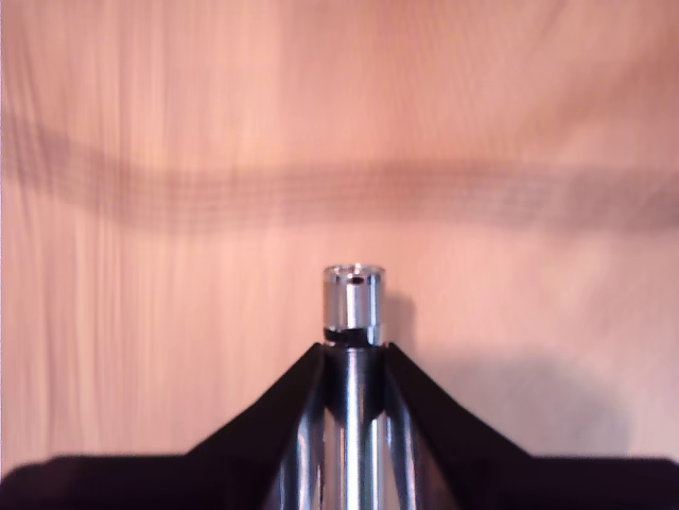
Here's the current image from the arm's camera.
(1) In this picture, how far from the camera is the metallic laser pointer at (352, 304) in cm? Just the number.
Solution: 11.0
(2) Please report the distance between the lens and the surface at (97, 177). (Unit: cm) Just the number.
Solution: 17.3
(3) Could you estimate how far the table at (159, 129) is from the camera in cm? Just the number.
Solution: 17.3
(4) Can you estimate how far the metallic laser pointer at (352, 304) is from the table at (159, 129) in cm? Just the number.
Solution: 10.9
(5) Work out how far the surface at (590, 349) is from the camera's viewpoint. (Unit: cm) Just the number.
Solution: 17.7
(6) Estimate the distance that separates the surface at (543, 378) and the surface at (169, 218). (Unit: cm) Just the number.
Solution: 14.8
